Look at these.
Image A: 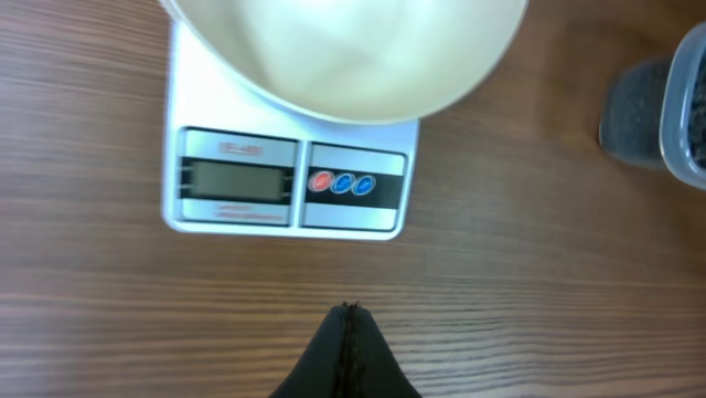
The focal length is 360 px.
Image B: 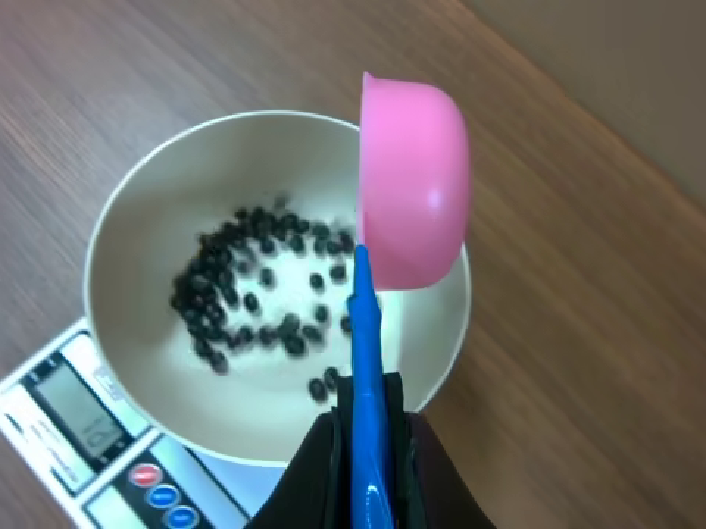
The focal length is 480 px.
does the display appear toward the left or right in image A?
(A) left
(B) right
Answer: A
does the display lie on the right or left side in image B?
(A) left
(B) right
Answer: A
